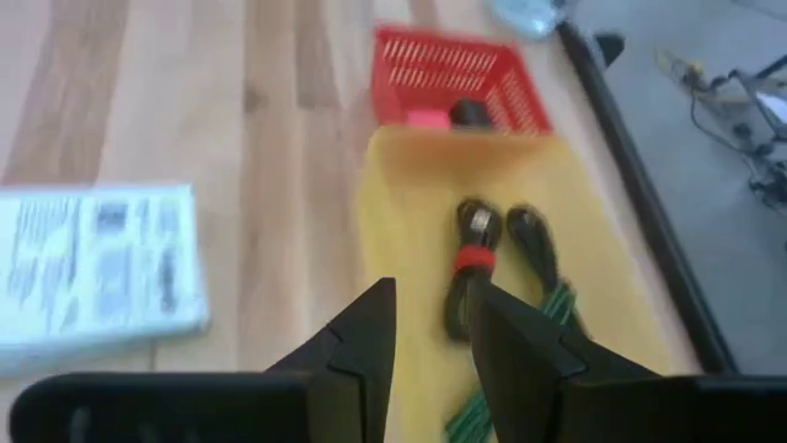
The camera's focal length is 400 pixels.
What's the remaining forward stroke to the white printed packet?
Roughly 8.4 centimetres.

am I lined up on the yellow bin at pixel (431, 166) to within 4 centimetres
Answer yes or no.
Yes.

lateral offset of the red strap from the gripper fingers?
4.7 centimetres right.

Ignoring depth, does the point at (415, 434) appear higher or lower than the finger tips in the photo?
Lower.

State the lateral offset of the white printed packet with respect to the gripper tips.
16.2 centimetres left.

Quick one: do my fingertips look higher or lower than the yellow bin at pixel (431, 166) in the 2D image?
Lower.

